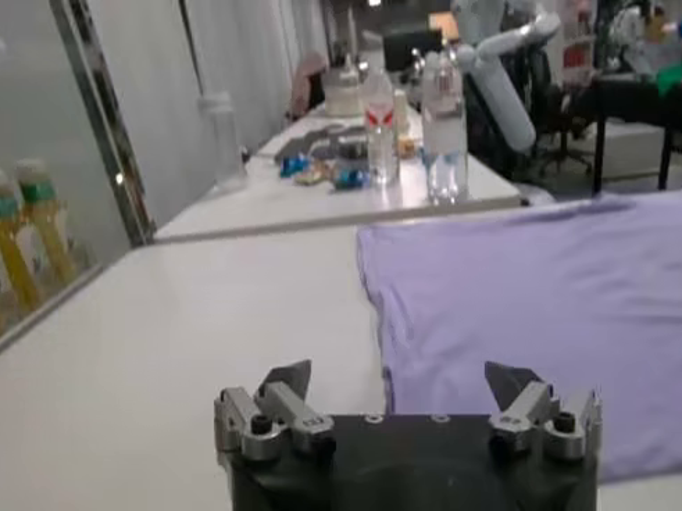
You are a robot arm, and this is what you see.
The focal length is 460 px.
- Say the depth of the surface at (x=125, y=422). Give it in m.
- Roughly 0.332 meters.
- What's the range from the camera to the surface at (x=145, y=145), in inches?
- Roughly 87.0 inches.
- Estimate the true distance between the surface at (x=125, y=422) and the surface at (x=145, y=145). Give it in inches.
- Roughly 83.6 inches.
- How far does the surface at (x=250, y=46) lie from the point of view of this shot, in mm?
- Roughly 4052 millimeters.
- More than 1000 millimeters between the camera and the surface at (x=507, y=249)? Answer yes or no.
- No.
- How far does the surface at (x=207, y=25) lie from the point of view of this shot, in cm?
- Roughly 311.4 centimeters.
